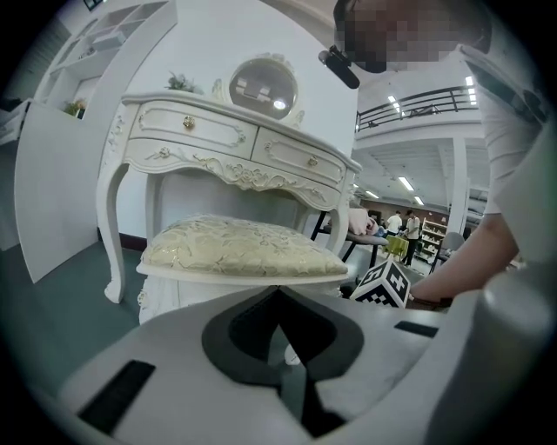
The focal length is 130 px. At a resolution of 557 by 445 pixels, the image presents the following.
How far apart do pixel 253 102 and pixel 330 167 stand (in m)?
0.686

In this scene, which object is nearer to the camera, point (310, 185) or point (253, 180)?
point (253, 180)

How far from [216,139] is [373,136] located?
3.426m

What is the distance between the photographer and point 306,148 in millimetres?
418

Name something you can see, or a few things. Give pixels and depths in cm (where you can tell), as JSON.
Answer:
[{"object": "stool", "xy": [244, 248]}, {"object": "white dressing table", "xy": [235, 144], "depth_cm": 35.3}]

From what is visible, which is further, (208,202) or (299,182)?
(208,202)

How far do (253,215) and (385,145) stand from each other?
3.148 meters

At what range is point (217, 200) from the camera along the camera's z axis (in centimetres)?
70.2

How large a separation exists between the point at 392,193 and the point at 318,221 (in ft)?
16.663

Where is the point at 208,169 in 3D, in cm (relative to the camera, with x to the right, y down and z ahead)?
(-19.8, -15.4, 33.6)

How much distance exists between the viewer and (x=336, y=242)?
56.7 centimetres

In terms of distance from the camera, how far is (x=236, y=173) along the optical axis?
1.213 feet

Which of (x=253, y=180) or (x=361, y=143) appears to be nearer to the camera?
(x=253, y=180)

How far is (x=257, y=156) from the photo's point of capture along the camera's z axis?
38.6 cm

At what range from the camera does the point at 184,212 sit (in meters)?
0.642

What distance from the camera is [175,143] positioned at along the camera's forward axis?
10.89 inches

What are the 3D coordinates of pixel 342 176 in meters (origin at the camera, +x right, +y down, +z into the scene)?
(0.265, -0.189, 0.494)

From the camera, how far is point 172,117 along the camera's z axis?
9.81 inches
